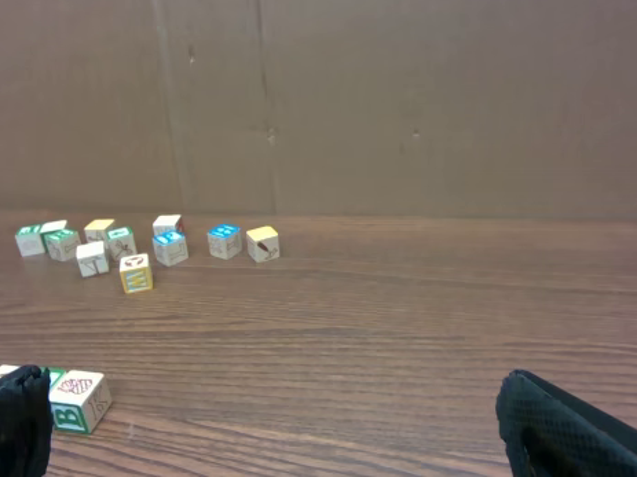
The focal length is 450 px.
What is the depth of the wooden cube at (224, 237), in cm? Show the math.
True size ≈ 4.2 cm
Endpoints: (224, 224), (224, 259)
Apparent size = 259 − 224 = 35 px
Distance = focal length × true size ÷ apparent size = 450 × 4.2 ÷ 35 = 54.0 cm
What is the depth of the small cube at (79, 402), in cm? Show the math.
True size ≈ 4.2 cm
Endpoints: (76, 432), (83, 371)
Apparent size = √((83 − 76)² + (432 − 371)²) = 61 px
Distance = focal length × true size ÷ apparent size = 450 × 4.2 ÷ 61 = 31.0 cm
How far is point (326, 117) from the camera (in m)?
0.588
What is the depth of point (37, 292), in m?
0.505
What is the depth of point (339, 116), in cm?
58.4
